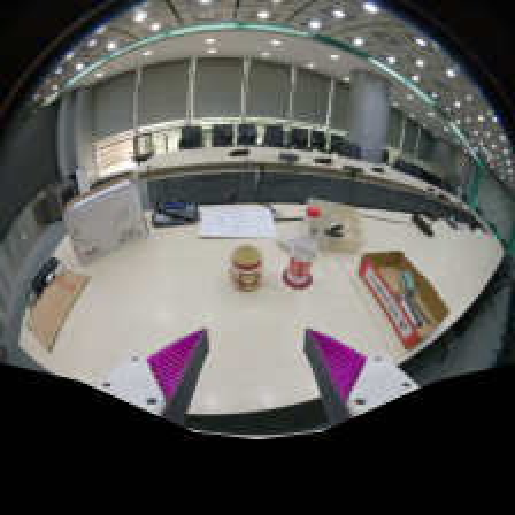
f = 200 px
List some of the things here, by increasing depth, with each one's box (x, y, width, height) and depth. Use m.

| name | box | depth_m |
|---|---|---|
| clear plastic bottle | [283, 205, 37, 85] | 0.471 |
| red cardboard box | [359, 251, 89, 98] | 0.519 |
| green small object | [400, 271, 16, 26] | 0.532 |
| white cardboard box | [64, 175, 85, 92] | 0.537 |
| beige compartment box | [308, 198, 58, 55] | 0.716 |
| white paper sheet | [198, 207, 78, 32] | 0.774 |
| black office chair | [393, 159, 19, 16] | 2.821 |
| black office chair | [338, 140, 23, 19] | 2.924 |
| black office chair | [412, 166, 11, 13] | 2.955 |
| black office chair | [179, 126, 23, 23] | 3.800 |
| black office chair | [212, 124, 23, 23] | 3.851 |
| black office chair | [262, 124, 23, 23] | 4.138 |
| black office chair | [237, 124, 21, 21] | 4.157 |
| black office chair | [290, 129, 18, 20] | 4.605 |
| black office chair | [310, 131, 16, 21] | 4.786 |
| black office chair | [331, 133, 12, 19] | 5.002 |

